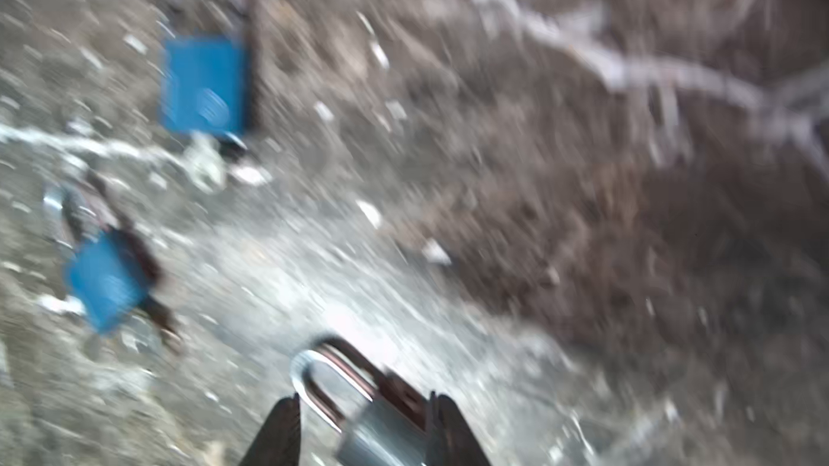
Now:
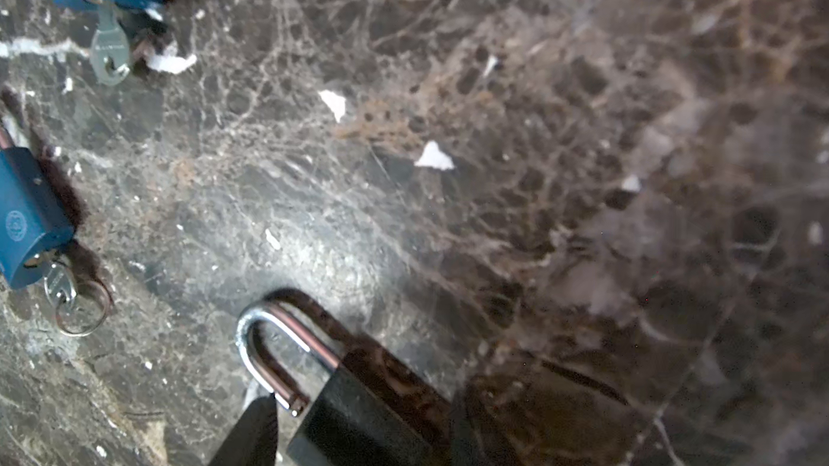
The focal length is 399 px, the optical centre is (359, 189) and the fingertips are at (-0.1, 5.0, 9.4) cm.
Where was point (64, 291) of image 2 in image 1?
[144, 338]
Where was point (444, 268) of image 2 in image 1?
[442, 323]
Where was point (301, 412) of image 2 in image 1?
[339, 427]
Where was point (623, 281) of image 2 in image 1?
[552, 333]
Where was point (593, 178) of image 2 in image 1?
[532, 270]
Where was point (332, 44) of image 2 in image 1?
[369, 175]
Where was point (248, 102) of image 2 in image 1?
[307, 206]
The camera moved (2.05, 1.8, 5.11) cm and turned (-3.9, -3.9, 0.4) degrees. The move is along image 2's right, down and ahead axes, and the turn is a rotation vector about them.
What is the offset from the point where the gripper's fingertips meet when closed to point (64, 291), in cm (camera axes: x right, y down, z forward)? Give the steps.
Same point in image 1: (144, 338)
Lens distortion: small
Corrected for the turn = (144, 338) rotated by (3.9, 3.9, -0.4) degrees = (183, 305)
Disparity in x = 183 − 64 = 119 px
Pixels from centre = 183 − 359 = -176 px
Depth = (focal length × move right − pixels from centre × move ahead) ÷ disparity = (399 × 2.05 − (-176) × 5.11) ÷ 119 = (817.95 − (-899.36)) ÷ 119 = 1717.31 ÷ 119 = 14.4 cm
Right of the camera ≈ -10.7 cm
Down from the camera ≈ 3.4 cm
From the fingertips = (right, down, depth) − fingertips = (-10.7, 3.4, 14.4) − (-0.1, 5.0, 9.4) = (-10.6, -1.6, 5.0) cm
Would closing now pinch that exact spot? no
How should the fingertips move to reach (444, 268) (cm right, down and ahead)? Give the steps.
Same point in image 1: (442, 323)
Lens distortion: small, but non-square pixels can throw off triangulation
Depth ≈ 9.4 cm
Right of the camera ≈ 2.0 cm
Down from the camera ≈ 1.7 cm
From the fingertips = (right, down, depth) − fingertips = (2.0, 1.7, 9.4) − (-0.1, 5.0, 9.4) = (2.1, -3.3, 0.0) cm
Would closing now pinch that exact spot? no
